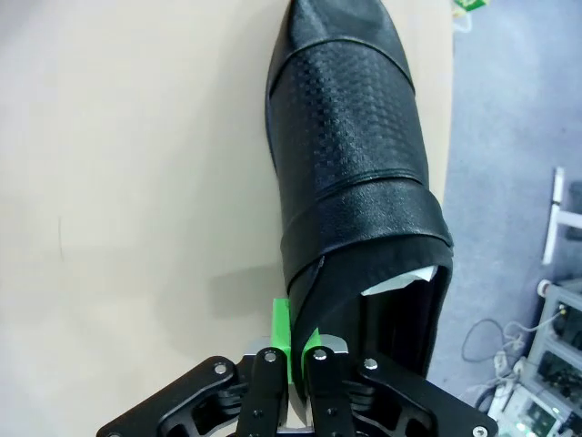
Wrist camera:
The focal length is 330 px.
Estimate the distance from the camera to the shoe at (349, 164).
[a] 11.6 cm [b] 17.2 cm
a
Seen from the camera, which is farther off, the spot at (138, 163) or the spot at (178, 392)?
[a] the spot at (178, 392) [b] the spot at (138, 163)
b
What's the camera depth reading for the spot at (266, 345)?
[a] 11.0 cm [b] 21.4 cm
a
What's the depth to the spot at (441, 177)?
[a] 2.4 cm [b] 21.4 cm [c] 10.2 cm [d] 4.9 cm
b
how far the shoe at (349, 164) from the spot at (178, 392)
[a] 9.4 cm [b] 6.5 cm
a
